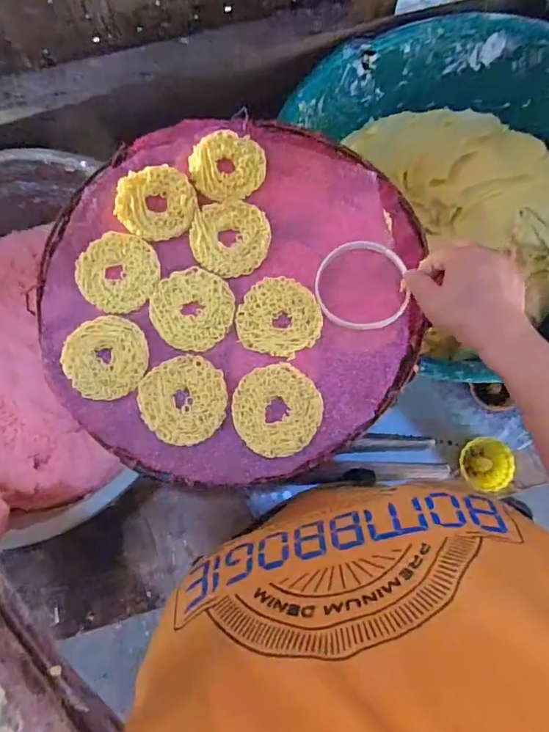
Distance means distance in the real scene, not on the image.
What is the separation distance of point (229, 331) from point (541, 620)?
0.328 meters

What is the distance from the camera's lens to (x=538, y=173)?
0.596 metres

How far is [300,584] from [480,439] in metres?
0.385

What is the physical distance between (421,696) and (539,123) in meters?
0.680

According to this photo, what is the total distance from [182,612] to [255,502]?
285 millimetres

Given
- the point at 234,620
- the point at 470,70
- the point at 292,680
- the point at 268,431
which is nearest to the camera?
the point at 292,680

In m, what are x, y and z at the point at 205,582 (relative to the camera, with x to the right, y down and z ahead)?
(-0.046, 0.143, 0.323)

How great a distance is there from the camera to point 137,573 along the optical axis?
1.902 ft

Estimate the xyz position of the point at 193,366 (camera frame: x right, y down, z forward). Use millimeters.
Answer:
(-76, 0, 457)

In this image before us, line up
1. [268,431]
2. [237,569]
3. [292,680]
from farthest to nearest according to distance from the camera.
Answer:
[268,431], [237,569], [292,680]

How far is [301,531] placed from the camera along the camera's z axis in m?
0.336

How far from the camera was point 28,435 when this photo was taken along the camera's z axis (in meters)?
0.543

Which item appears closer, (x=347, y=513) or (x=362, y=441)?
(x=347, y=513)

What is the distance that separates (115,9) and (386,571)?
28.59 inches

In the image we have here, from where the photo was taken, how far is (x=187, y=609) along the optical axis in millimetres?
308

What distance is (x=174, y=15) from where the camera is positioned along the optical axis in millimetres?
654

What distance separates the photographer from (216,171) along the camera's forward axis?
1.671ft

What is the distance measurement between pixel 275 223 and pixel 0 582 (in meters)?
0.382

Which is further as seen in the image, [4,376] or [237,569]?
[4,376]

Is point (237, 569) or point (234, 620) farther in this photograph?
point (237, 569)

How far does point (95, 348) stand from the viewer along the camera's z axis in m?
0.467

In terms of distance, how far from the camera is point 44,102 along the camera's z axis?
0.637 metres

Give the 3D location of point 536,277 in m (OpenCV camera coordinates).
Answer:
(0.301, -0.101, 0.561)
